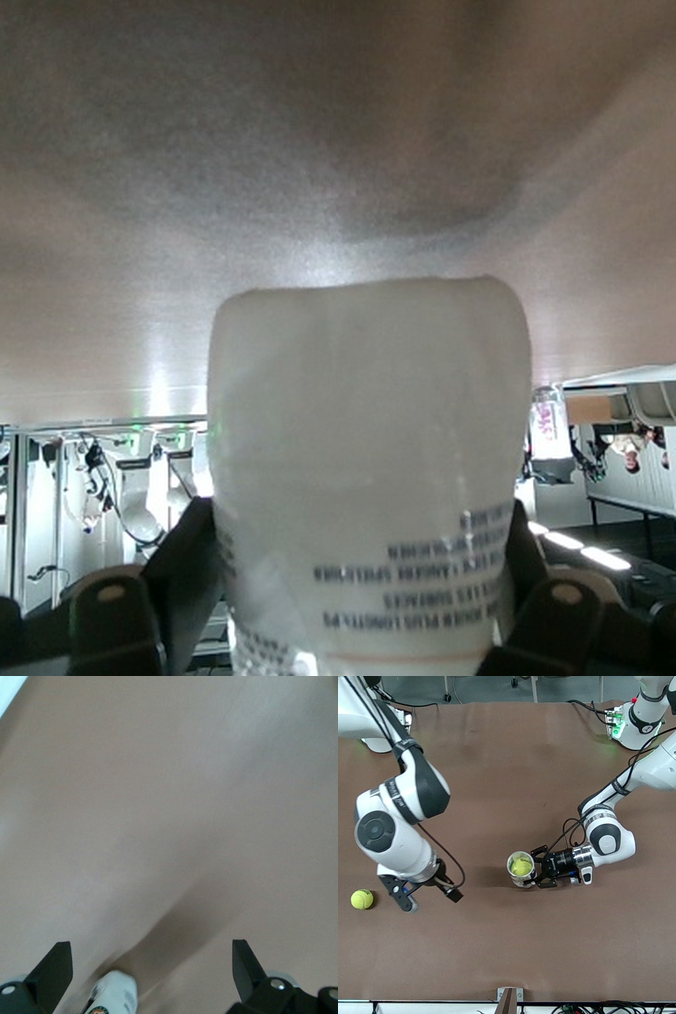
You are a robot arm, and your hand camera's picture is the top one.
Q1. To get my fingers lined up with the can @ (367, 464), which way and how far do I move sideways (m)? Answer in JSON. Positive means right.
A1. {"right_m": 0.005}

